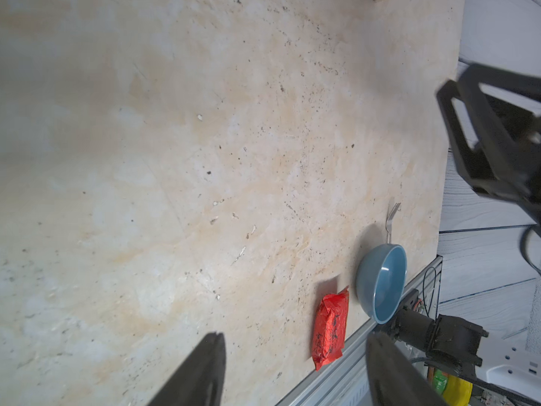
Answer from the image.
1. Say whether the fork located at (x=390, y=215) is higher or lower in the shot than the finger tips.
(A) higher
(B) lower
A
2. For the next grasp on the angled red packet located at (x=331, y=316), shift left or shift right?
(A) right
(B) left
A
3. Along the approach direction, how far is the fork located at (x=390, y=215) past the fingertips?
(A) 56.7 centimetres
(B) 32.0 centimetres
B
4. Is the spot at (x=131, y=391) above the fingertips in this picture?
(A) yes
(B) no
B
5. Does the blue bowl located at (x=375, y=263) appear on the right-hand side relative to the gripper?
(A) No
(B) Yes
B
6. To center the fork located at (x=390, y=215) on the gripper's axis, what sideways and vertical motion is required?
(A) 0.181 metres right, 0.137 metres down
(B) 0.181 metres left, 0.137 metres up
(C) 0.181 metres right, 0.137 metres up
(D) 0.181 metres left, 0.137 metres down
A
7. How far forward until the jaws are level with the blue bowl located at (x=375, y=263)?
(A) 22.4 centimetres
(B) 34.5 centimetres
A
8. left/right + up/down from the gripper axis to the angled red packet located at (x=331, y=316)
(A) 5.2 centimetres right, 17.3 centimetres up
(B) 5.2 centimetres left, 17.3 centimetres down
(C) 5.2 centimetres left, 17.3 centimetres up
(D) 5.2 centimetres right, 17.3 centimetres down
D
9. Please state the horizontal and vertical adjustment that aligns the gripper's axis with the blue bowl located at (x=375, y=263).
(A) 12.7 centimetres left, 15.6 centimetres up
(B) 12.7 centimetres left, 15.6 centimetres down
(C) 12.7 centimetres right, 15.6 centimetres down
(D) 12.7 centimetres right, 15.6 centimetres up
C
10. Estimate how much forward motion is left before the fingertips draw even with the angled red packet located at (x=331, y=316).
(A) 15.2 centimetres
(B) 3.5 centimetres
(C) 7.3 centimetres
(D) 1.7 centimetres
A
